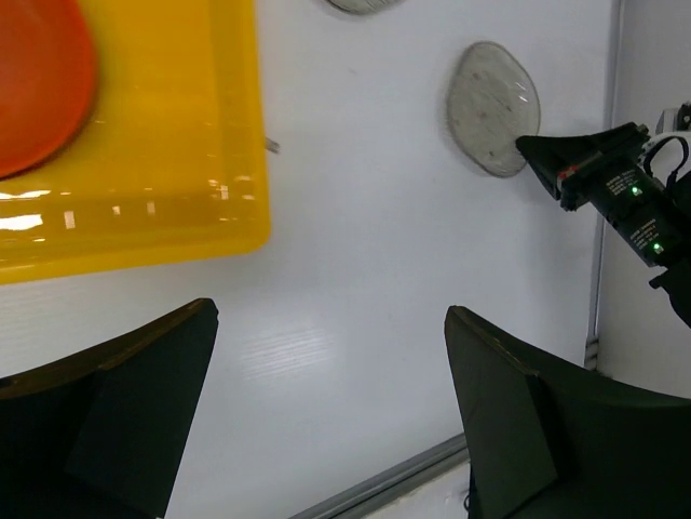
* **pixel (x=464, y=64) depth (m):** 0.473
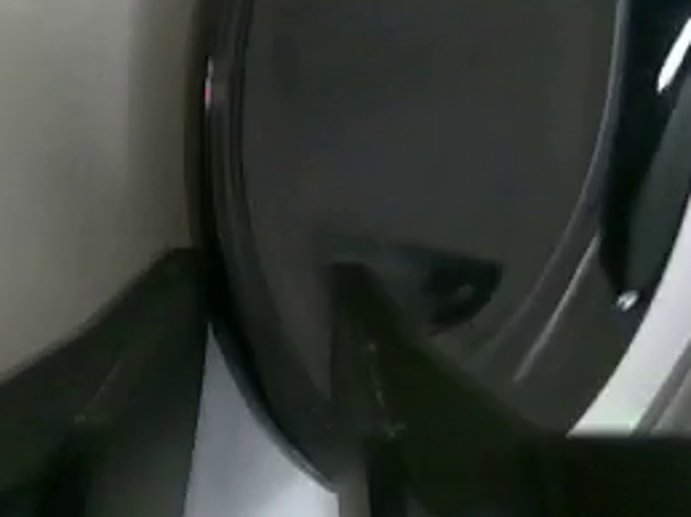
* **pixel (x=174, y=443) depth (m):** 0.128
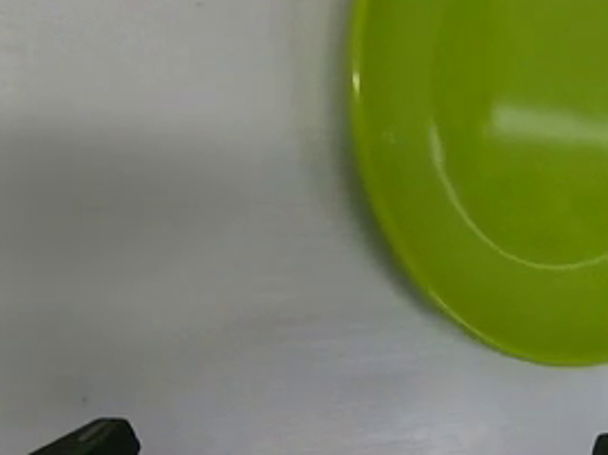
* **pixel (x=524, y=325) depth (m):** 0.233
